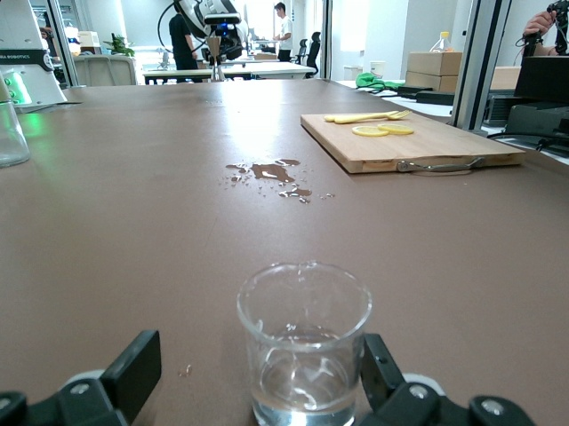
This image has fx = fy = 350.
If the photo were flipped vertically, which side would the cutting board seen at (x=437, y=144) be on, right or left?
right

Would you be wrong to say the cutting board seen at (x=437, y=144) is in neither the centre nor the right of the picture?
yes

